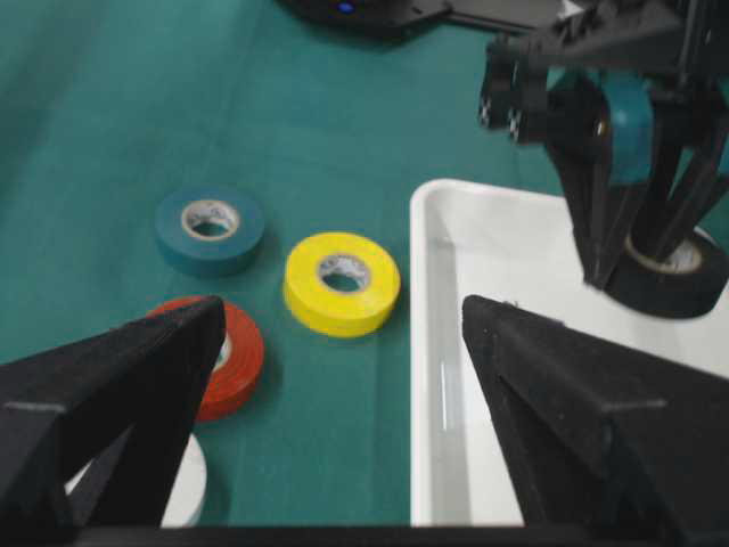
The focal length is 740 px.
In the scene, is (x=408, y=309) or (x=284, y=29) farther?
(x=284, y=29)

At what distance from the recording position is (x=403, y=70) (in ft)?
2.161

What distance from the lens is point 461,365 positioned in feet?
1.489

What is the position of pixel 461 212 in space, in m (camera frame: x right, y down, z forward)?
(0.070, -0.049, 0.510)

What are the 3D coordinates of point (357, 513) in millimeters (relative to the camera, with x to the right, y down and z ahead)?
(-1, 118, 380)

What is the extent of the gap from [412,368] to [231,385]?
98 mm

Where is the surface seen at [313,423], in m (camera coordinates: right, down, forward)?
(-0.025, 0.077, 0.409)

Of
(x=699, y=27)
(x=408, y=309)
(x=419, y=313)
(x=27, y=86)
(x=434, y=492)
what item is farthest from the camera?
(x=27, y=86)

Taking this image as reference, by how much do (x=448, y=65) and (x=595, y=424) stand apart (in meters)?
0.628

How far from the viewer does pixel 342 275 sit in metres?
0.482

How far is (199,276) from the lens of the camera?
46.0 centimetres

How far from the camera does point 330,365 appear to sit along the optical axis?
437 millimetres

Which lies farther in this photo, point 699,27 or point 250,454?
point 250,454

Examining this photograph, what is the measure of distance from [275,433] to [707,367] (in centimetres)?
28.4

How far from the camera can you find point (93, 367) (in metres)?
0.103

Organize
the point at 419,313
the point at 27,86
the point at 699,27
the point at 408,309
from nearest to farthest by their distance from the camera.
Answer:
the point at 699,27
the point at 419,313
the point at 408,309
the point at 27,86

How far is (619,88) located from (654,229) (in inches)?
2.60

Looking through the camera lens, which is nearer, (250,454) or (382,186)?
(250,454)

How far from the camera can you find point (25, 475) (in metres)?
0.079

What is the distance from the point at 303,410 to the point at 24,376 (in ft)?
1.052

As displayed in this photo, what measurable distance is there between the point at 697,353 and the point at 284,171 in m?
0.311

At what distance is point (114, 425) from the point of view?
10.2cm

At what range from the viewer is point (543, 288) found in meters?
0.510
